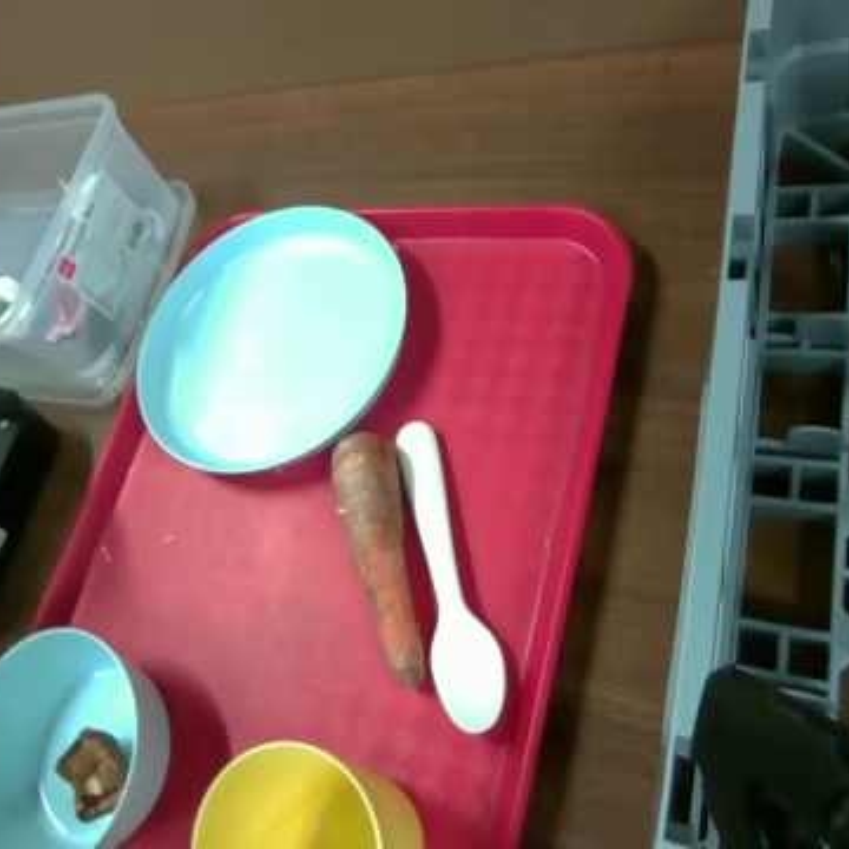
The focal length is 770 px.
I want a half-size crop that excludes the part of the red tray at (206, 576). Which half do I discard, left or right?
Left.
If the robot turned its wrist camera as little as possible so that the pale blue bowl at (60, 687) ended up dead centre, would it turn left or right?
Left.
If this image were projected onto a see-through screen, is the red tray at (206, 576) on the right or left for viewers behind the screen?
Right.
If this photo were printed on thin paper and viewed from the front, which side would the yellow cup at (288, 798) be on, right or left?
Left.
